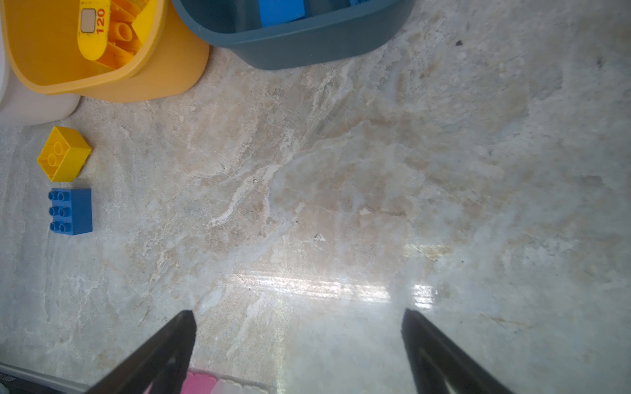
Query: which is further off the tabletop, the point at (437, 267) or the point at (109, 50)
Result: the point at (109, 50)
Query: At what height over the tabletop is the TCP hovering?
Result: approx. 9.7 centimeters
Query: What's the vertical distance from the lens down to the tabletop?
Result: approx. 18.4 centimeters
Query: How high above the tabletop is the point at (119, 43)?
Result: approx. 2.3 centimeters
